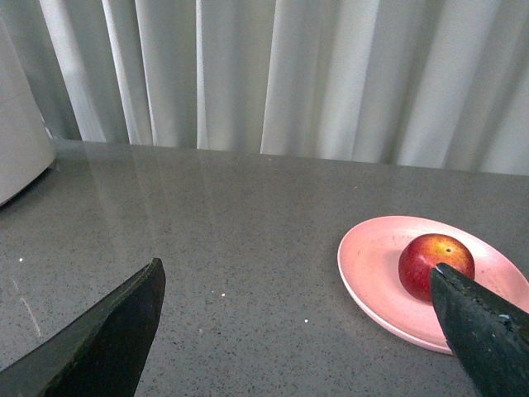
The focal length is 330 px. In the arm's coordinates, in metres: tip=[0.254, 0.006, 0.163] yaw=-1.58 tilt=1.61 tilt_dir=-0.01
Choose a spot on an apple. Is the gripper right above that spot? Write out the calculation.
Apple: at (430, 259)
Going straight down, the gripper lands: below the image
Error right in the image: about 0.181 m
Error up in the image: about 0.214 m
Image right, in the arm's axes = (cos(yaw), sin(yaw)) = (cos(-1.58), sin(-1.58)) = (-0.009, -1.000)
Image up, in the arm's axes = (-sin(yaw), cos(yaw)) = (1.000, -0.009)
Move = error right * image right + error up * image up = 0.181 * (-0.009, -1.000) + 0.214 * (1.000, -0.009) = (0.212, -0.183) m
Target = tip + move = (0.254, 0.006) + (0.212, -0.183) = (0.466, -0.177) m
Distance to move = sqrt(0.212^2 + (-0.183)^2) = 0.280 m
Lined up (within 0.02 m)? 0.280 >= 0.02, so no
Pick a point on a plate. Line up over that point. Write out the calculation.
Plate: at (372, 265)
Going straight down, the gripper lands: below the image
Error right in the image: about 0.144 m
Error up in the image: about 0.275 m
Image right, in the arm's axes = (cos(yaw), sin(yaw)) = (cos(-1.58), sin(-1.58)) = (-0.009, -1.000)
Image up, in the arm's axes = (-sin(yaw), cos(yaw)) = (1.000, -0.009)
Move = error right * image right + error up * image up = 0.144 * (-0.009, -1.000) + 0.275 * (1.000, -0.009) = (0.274, -0.146) m
Target = tip + move = (0.254, 0.006) + (0.274, -0.146) = (0.528, -0.140) m
Distance to move = sqrt(0.274^2 + (-0.146)^2) = 0.310 m
Already lined up (within 0.02 m)? 0.310 >= 0.02, so no
